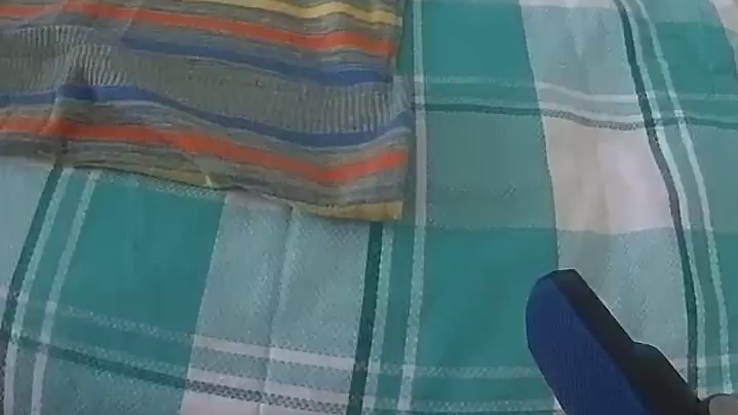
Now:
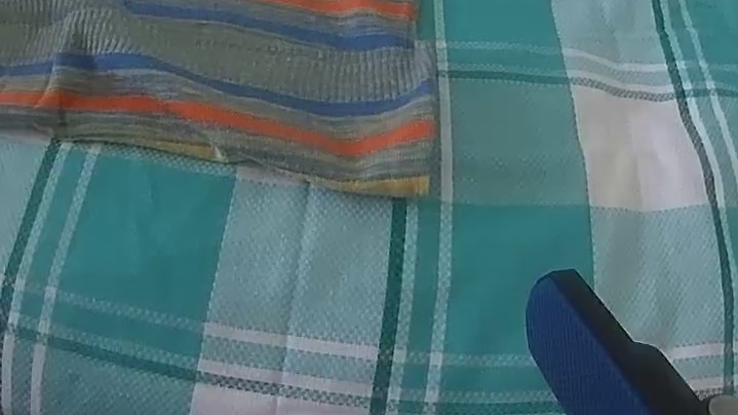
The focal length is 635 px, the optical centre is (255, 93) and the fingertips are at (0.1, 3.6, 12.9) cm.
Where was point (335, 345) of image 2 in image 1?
[314, 357]
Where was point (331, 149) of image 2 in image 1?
[312, 176]
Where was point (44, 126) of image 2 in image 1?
[47, 153]
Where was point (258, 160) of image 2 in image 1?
[245, 186]
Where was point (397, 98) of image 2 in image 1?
[375, 129]
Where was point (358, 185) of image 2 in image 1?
[337, 209]
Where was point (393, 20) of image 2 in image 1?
[374, 56]
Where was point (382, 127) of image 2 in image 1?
[360, 157]
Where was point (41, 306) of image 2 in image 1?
[43, 319]
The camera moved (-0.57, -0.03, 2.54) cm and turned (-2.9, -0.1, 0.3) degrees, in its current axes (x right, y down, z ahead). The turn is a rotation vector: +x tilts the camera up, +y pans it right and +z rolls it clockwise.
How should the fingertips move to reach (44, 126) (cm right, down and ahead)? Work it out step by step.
Same point in image 1: (47, 153)
Lens distortion: small
Without the rotation = (47, 153) rotated by (2.9, 0.1, -0.3) degrees = (49, 122)
Parallax in x = 49 - 44 = 5 px, too small to triangulate
Estimated depth ≈ 31.8 cm
Right of the camera ≈ -11.0 cm
Down from the camera ≈ 1.8 cm
From the fingertips = (right, down, depth) - fingertips = (-11.0, 1.8, 31.8) - (0.1, 3.6, 12.9) = (-11.1, -1.8, 18.9) cm
Would closing now pinch that exact spot? no
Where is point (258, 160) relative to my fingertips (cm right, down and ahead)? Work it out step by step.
Same point in image 1: (245, 186)
Lens distortion: small
Without the rotation = (245, 186) rotated by (2.9, 0.1, -0.3) degrees = (247, 153)
Parallax in x = 247 - 258 = -11 px
Pixels from centre = 247 - 255 = -8 px
Depth = (focal length × move right - pixels from centre × move ahead) / parallax = (635 × (-0.57) - (-8) × 2.54) / (-11) = (-361.95 - (-20.32)) / (-11) = -341.63 / (-11) = 31.1 cm
Right of the camera = (x - centre x) × depth / focal length = (258 - 255) × 31.1 / 635 = 0.1 cm
Down from the camera = (y - centre y) × depth / focal length = (160 - 93) × 31.1 / 635 = 3.3 cm
From the fingertips = (right, down, depth) - fingertips = (0.1, 3.3, 31.1) - (0.1, 3.6, 12.9) = (0.0, -0.3, 18.2) cm
Would closing now pinch that exact spot? no
